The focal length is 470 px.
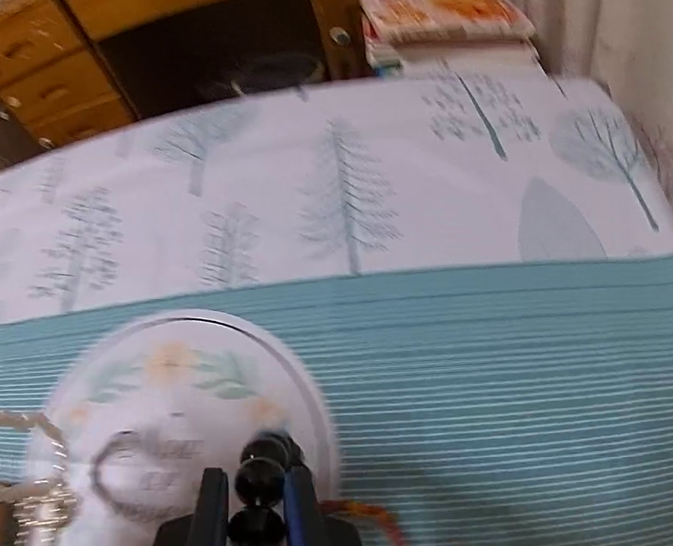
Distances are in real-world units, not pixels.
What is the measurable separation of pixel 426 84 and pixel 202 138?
0.19m

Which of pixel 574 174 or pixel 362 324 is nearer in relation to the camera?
pixel 362 324

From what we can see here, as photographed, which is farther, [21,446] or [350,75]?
[350,75]

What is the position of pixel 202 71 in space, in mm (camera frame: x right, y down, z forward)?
(-323, -544, 1114)

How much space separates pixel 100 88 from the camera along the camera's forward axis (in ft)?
3.20

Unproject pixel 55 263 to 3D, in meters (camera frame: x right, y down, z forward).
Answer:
(-0.223, -0.016, 0.328)

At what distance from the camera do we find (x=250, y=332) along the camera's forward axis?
26.3cm

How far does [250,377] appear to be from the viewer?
0.811 ft

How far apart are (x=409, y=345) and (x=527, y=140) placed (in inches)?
7.40

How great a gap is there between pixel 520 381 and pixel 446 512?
7.7 cm

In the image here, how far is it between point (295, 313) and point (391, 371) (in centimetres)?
6.5

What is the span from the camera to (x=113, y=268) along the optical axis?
0.31m

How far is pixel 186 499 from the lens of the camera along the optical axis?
0.697ft

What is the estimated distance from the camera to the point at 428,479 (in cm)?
20.4

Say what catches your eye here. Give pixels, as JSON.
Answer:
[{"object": "black bead bracelet", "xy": [259, 531]}]

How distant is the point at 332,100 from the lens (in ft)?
1.21

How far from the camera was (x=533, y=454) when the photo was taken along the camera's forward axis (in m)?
0.20

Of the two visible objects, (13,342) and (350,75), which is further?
(350,75)
